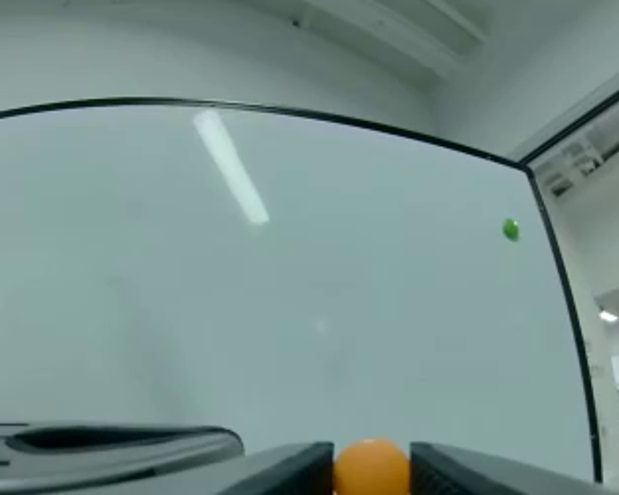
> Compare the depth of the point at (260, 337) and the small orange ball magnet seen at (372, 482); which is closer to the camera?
The small orange ball magnet seen at (372, 482).
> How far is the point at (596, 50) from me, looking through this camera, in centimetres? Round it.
82 cm.
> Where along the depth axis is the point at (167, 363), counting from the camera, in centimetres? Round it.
26 cm.
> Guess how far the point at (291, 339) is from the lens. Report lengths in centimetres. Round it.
28 cm.
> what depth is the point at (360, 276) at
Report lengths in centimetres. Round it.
32 cm.
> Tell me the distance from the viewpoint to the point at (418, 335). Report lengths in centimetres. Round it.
29 cm.
